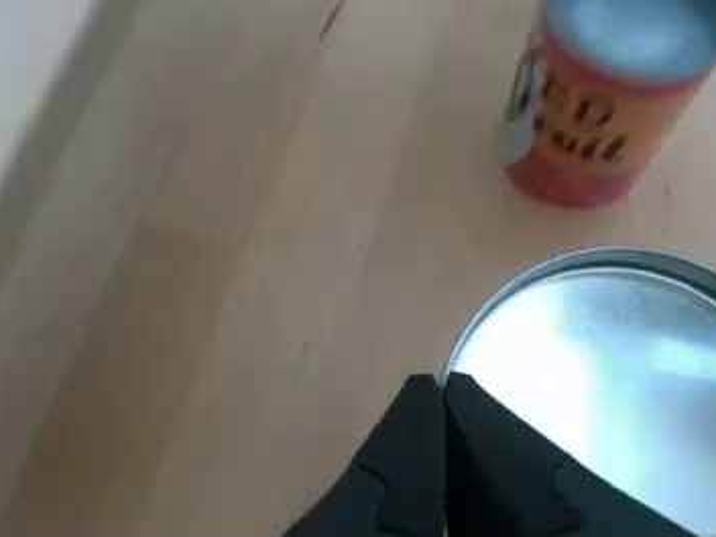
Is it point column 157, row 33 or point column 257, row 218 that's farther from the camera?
point column 157, row 33
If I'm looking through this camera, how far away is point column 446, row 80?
About 30.4 cm from the camera.
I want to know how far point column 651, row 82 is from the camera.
Somewhere near 20.2 cm.
